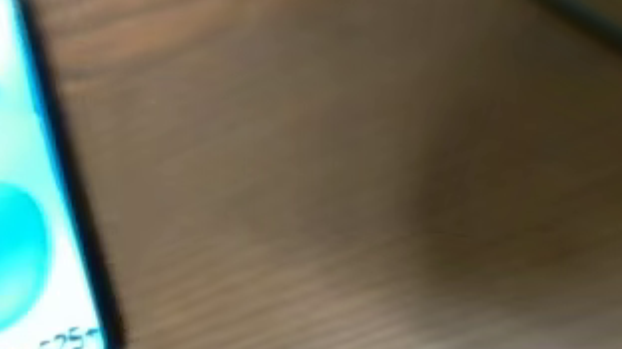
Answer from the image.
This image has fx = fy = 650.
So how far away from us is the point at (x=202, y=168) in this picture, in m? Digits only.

0.233

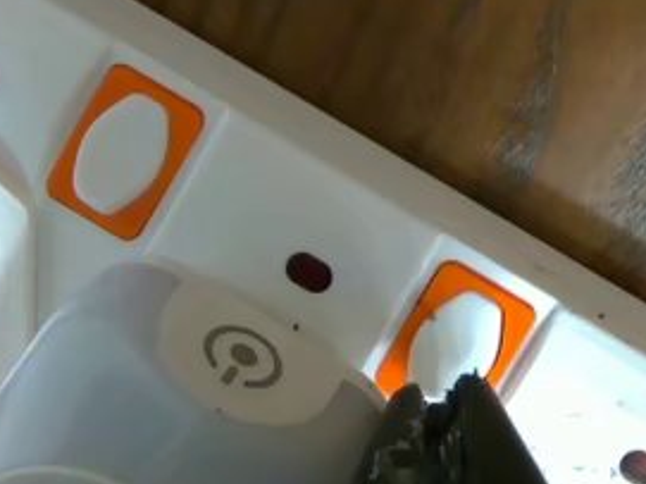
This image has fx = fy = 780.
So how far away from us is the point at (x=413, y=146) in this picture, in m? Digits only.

0.123

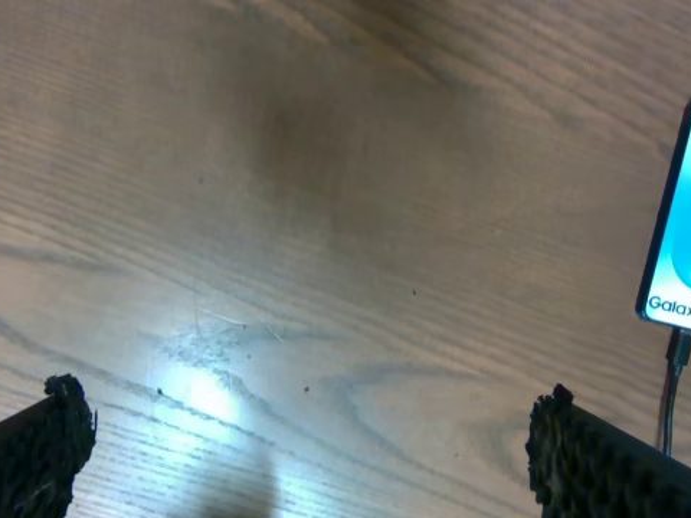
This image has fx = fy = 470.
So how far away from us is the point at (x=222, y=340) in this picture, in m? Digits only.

0.299

